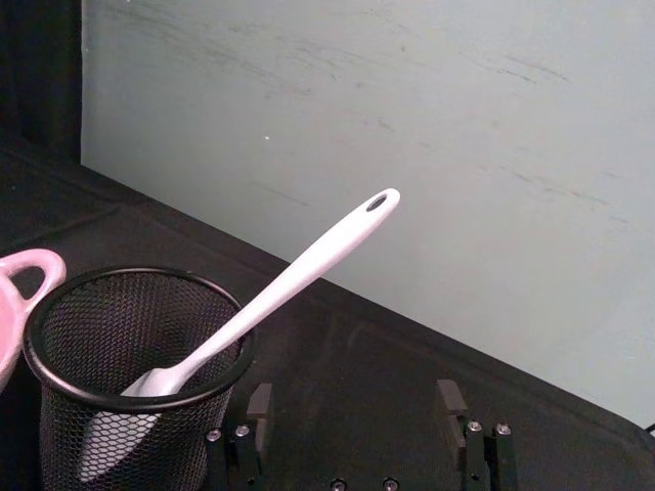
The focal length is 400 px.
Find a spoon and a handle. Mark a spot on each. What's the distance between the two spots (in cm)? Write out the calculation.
Spoon: pixel (100, 452), depth ≈ 14.9 cm
Handle: pixel (342, 239), depth ≈ 16.6 cm
Offset in the image plane ≈ 12.1 cm
Depth offset = 16.6 - 14.9 = 1.7 cm
Total distance = √(offset in the image plane² + depth offset²) = √(12.1² + 1.7²) = 12.2 cm
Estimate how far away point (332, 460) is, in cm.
26.3
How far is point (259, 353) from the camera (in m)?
0.324
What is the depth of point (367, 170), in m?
0.692
